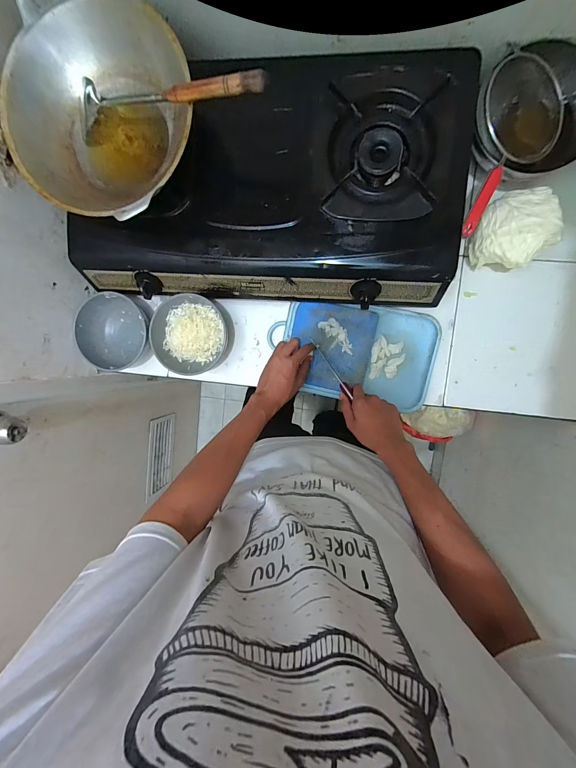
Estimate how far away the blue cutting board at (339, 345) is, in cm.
63.2
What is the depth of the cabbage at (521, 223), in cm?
54.2
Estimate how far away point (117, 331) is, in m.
0.63
